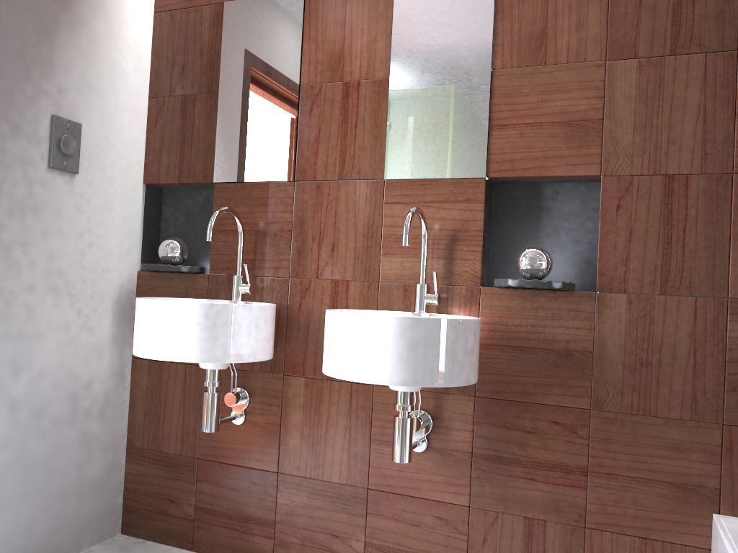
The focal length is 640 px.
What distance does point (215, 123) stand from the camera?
2.23 meters

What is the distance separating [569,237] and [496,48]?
1.95 feet

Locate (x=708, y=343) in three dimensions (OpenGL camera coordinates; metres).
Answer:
(0.87, -0.17, -1.63)

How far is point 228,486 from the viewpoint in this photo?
2145mm

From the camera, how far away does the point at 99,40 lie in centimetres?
212

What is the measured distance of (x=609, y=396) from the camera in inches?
67.4

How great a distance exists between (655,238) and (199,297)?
1456 millimetres

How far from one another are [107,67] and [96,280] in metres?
0.72

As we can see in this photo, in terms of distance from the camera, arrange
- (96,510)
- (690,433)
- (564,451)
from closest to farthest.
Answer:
1. (690,433)
2. (564,451)
3. (96,510)

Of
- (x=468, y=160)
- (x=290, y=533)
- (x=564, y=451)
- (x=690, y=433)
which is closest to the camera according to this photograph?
(x=690, y=433)

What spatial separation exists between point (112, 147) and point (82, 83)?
23 cm

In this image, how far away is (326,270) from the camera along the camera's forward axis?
2042mm

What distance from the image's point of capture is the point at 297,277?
208 centimetres

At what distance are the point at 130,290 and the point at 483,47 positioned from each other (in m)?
1.46

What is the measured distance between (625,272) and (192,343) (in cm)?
118

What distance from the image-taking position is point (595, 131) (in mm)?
1756

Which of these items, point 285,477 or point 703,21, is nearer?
point 703,21

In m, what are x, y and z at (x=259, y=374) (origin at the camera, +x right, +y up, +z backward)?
(-0.36, -0.32, -2.12)

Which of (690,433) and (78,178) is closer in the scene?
(690,433)

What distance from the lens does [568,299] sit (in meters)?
1.76

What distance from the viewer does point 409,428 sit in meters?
1.74

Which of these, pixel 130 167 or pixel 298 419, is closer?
pixel 298 419

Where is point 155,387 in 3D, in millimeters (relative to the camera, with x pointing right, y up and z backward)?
(-761, -394, -2276)
